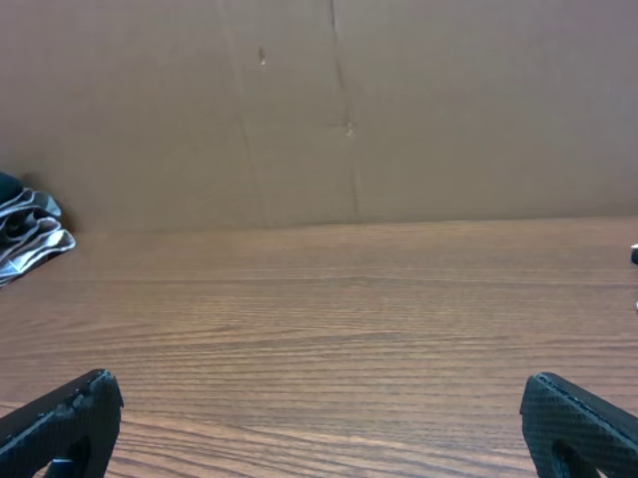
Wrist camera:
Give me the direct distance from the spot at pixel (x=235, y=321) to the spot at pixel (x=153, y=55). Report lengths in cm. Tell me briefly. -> About 38.8 cm.
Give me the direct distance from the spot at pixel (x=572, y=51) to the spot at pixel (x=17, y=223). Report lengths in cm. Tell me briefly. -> About 79.1 cm.
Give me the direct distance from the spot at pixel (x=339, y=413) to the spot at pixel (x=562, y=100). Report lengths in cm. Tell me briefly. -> About 45.3 cm.
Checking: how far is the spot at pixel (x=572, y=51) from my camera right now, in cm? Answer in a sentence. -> The depth is 49.3 cm.
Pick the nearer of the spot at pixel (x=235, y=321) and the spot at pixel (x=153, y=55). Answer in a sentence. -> The spot at pixel (x=235, y=321) is nearer the lens.
